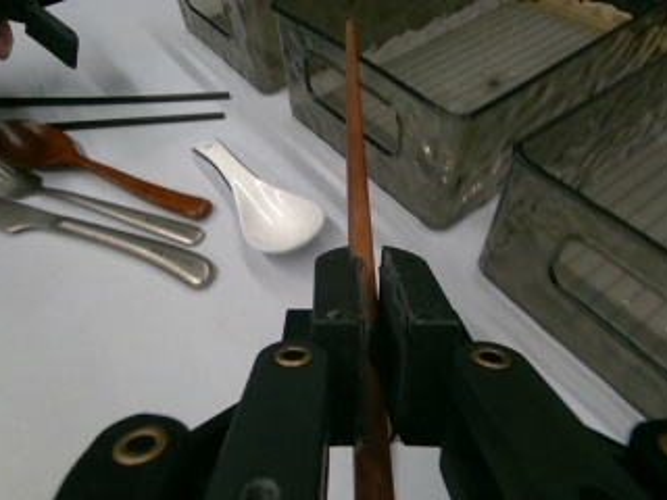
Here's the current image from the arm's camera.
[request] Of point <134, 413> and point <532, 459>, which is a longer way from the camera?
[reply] Point <134, 413>
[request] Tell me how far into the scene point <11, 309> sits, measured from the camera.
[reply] Around 0.239 m
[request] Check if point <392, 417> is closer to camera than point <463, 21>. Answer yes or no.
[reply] Yes
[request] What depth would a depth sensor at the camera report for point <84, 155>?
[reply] Around 0.315 m
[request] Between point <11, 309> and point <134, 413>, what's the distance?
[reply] Around 0.103 m
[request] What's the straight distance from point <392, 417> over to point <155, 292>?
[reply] Around 0.191 m
